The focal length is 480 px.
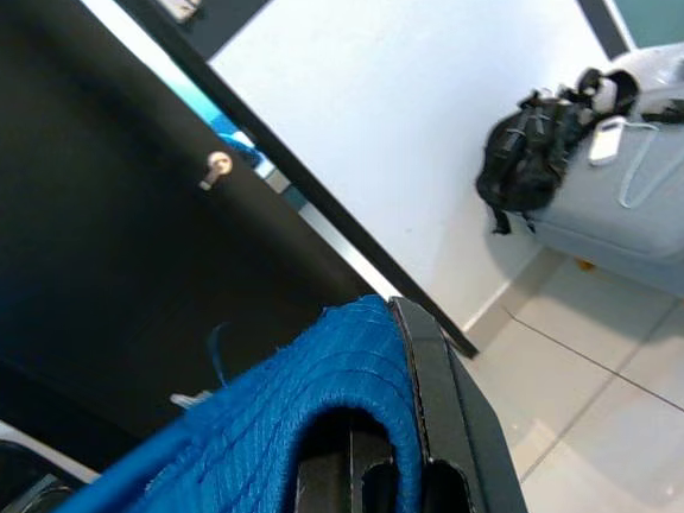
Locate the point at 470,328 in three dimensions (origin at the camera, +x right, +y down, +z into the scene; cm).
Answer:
(34.2, 18.9, 126.9)

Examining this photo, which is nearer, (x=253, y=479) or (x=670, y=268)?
(x=253, y=479)

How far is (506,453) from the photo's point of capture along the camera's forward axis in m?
0.074

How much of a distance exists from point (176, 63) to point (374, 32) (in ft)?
1.445

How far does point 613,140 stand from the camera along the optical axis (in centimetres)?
88.8

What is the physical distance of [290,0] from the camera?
971mm

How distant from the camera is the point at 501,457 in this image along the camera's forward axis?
7.3cm

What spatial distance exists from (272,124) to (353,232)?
318mm

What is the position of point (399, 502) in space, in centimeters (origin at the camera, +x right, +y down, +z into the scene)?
(0.8, 3.4, 6.7)

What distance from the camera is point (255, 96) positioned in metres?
0.995

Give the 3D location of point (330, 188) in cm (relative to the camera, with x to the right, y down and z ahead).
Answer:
(-2.5, -15.6, 108.3)

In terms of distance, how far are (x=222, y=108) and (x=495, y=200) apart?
0.640 m

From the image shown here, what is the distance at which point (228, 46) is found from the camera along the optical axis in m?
0.961

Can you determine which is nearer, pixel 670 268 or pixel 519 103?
pixel 670 268

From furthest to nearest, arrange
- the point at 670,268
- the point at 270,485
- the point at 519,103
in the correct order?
1. the point at 519,103
2. the point at 670,268
3. the point at 270,485

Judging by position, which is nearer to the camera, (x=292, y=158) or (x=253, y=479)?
(x=253, y=479)

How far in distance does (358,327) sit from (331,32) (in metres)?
1.037

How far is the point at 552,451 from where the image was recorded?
97.0 centimetres

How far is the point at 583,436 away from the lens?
0.946 m

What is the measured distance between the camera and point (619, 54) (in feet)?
3.989

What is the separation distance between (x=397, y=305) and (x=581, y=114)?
1050 millimetres

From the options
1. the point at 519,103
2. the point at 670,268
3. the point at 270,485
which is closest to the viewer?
the point at 270,485

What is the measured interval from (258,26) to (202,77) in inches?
6.75
